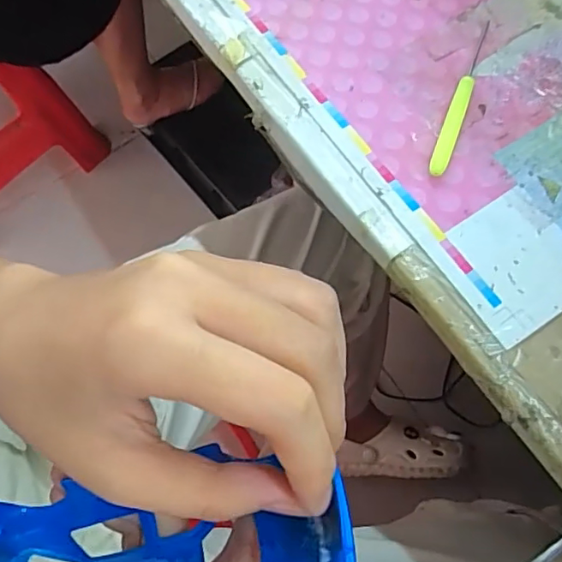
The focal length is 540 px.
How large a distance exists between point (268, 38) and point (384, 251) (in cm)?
14.5

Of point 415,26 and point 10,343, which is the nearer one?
point 10,343

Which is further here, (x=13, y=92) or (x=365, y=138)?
(x=13, y=92)

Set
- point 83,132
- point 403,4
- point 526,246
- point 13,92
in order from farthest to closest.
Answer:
1. point 83,132
2. point 13,92
3. point 403,4
4. point 526,246

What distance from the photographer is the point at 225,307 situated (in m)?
0.137

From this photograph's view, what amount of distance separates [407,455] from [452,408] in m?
0.157

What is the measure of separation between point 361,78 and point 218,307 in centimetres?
21.0

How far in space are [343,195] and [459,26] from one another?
5.17 inches

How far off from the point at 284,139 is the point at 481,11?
0.465 ft

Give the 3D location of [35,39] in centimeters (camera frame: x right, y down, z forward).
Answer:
(-35.7, -35.1, 79.5)

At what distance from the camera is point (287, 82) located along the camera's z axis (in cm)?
30.0

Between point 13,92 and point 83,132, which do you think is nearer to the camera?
point 13,92

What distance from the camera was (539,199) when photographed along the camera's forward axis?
266mm

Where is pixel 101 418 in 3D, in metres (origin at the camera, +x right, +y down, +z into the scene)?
(-0.047, 0.036, 0.144)

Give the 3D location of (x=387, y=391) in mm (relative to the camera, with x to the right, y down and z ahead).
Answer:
(192, 197, 975)

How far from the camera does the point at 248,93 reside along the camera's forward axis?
307 millimetres

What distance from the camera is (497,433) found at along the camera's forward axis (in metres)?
0.909

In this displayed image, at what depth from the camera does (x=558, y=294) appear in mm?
248

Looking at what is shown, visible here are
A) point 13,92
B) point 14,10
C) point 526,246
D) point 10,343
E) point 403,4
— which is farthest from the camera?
point 13,92

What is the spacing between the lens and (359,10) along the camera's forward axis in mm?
315

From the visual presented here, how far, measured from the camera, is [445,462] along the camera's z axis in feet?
2.711

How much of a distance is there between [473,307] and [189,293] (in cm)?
15.9

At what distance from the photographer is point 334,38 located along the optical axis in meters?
0.309
